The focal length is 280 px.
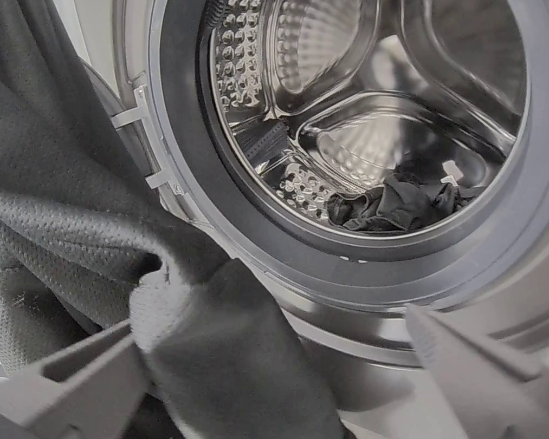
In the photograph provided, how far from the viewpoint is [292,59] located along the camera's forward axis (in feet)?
1.490

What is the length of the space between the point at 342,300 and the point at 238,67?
404 mm

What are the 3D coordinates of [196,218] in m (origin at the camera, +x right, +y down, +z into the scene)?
(-0.093, 0.000, 0.334)

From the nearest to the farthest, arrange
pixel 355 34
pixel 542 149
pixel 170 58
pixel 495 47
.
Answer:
1. pixel 542 149
2. pixel 170 58
3. pixel 495 47
4. pixel 355 34

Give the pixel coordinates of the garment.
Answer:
[58,182]

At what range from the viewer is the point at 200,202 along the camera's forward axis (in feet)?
0.961

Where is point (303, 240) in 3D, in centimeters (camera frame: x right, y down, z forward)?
(3.1, 2.3, 31.2)

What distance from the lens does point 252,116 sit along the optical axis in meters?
0.513

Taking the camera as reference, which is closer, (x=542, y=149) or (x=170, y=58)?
(x=542, y=149)

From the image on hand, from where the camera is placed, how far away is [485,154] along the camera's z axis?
0.351 m

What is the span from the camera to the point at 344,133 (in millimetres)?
485

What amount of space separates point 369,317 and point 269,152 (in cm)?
33.0

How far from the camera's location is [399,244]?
251 millimetres

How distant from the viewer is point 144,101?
0.271 m

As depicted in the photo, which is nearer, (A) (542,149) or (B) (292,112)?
(A) (542,149)

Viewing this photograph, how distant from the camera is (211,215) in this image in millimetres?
294

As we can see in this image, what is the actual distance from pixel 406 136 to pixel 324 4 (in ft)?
0.873

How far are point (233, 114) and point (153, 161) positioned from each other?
0.218 m
